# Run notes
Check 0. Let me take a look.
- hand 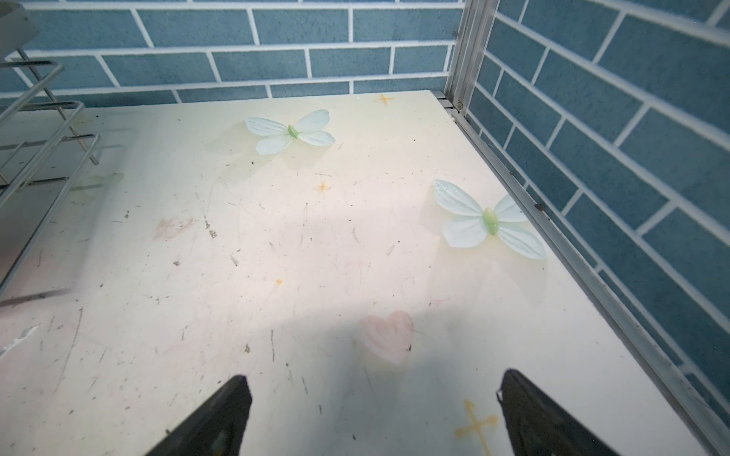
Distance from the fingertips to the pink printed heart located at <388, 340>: 75 mm.
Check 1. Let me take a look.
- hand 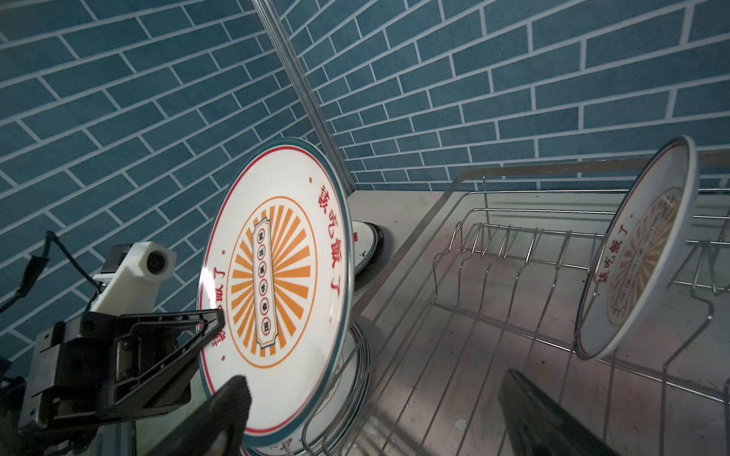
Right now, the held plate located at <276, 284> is 107 mm from the gripper tips.
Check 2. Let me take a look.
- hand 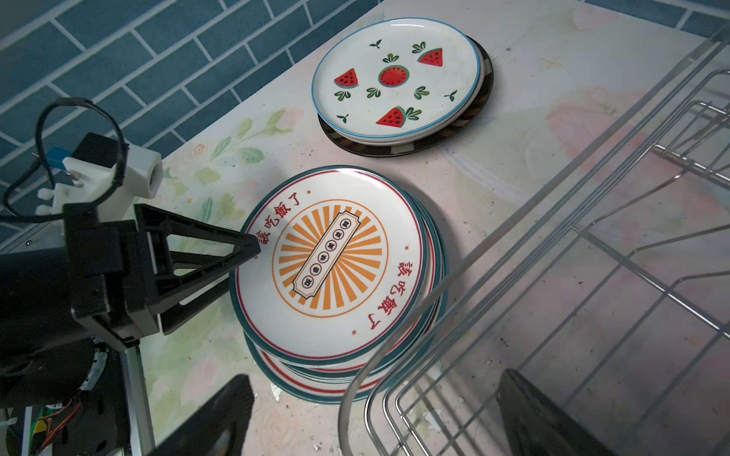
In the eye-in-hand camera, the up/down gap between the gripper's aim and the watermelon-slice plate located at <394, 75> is 116 mm up.
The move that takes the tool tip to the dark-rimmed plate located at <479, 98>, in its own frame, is 129 mm right, 90 mm up and 268 mm forward.
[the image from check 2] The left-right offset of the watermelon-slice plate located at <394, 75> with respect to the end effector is 35 mm right.
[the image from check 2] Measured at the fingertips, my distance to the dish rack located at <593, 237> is 250 mm.
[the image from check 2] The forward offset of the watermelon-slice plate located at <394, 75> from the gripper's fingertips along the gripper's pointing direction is 331 mm.
